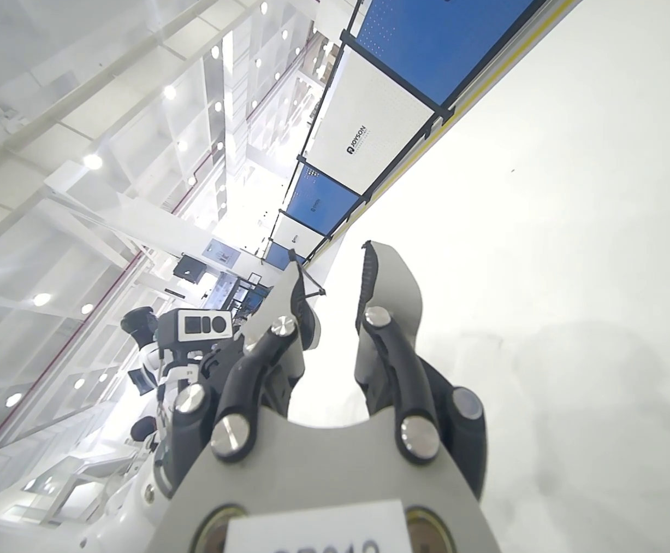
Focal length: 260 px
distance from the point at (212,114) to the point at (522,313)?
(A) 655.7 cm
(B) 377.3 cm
(A) 655.7 cm
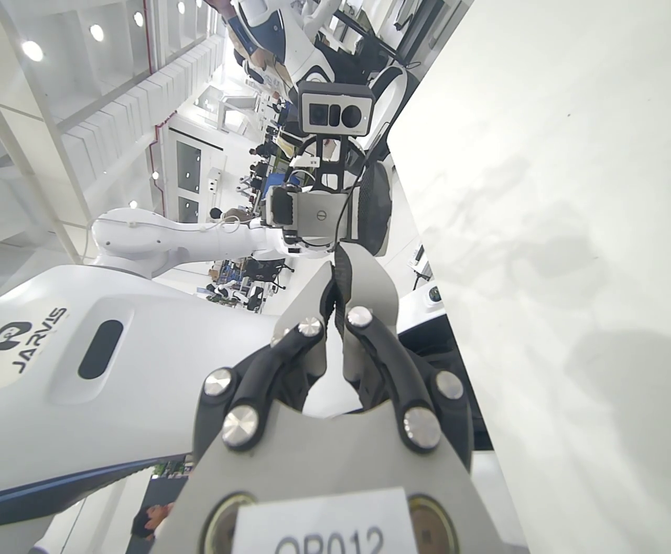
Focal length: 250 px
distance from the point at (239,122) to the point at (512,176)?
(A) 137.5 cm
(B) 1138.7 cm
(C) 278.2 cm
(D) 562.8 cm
(D) 562.8 cm
